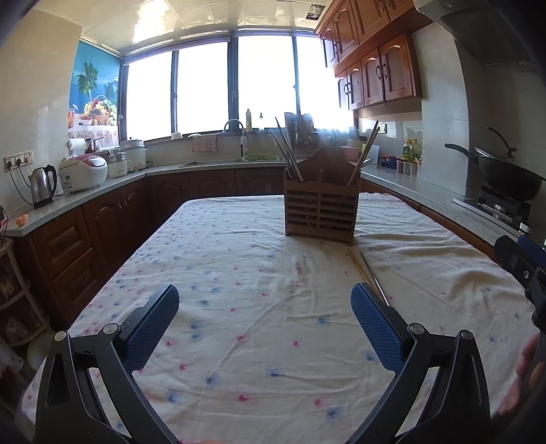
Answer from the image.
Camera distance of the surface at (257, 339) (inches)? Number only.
7.7
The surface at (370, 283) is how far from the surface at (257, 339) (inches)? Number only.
7.0
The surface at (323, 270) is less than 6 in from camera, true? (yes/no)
no
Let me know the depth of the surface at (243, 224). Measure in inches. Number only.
19.6
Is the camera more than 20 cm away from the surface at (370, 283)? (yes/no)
yes
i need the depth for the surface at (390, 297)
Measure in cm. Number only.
23.5
